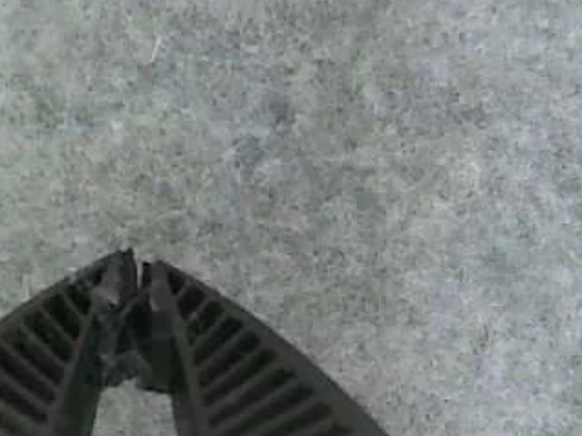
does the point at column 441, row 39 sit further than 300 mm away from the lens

No.

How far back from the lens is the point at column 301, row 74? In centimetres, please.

16.2 cm.

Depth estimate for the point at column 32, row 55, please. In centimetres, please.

14.5 cm.

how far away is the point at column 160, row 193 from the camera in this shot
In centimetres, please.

15.2 cm.

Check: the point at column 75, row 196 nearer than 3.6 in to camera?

No.

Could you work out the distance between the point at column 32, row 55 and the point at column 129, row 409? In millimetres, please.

66 mm.

